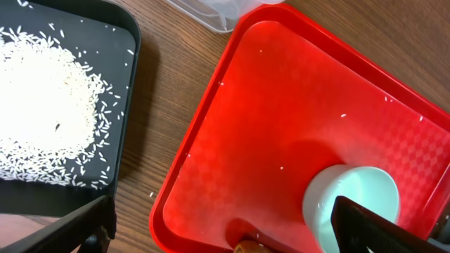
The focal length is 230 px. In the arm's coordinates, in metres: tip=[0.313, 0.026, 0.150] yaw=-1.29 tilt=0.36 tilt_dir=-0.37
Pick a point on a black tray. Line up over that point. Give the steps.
Black tray: at (36, 199)
Going straight down, the gripper lands at: (192, 134)
Gap right in the picture ≈ -0.146 m
Gap up in the picture ≈ -0.054 m
Picture right, in the arm's axes = (cos(yaw), sin(yaw)) = (cos(-1.29), sin(-1.29)) = (0.277, -0.961)
Picture up, in the arm's axes = (-sin(yaw), cos(yaw)) = (0.961, 0.277)
Move = gap right × picture right + gap up × picture up = -0.146 × (0.277, -0.961) + (-0.054) × (0.961, 0.277) = (-0.092, 0.125) m
Goal = tip + move = (0.313, 0.026) + (-0.092, 0.125) = (0.221, 0.151) m
Length of the move = √((-0.092)² + 0.125²) = 0.155 m
Lined up before moving (within 0.02 m)? 0.155 ≥ 0.02, so no
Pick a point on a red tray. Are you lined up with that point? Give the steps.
Red tray: at (304, 111)
Going straight down, the gripper lands at: (192, 134)
Gap right in the picture ≈ 0.134 m
Gap up in the picture ≈ 0.023 m
Picture right, in the arm's axes = (cos(yaw), sin(yaw)) = (cos(-1.29), sin(-1.29)) = (0.277, -0.961)
Picture up, in the arm's axes = (-sin(yaw), cos(yaw)) = (0.961, 0.277)
Move = gap right × picture right + gap up × picture up = 0.134 × (0.277, -0.961) + 0.023 × (0.961, 0.277) = (0.059, -0.122) m
Goal = tip + move = (0.313, 0.026) + (0.059, -0.122) = (0.372, -0.096) m
Length of the move = √(0.059² + (-0.122)²) = 0.136 m
Lined up (within 0.02 m)? 0.136 ≥ 0.02, so no
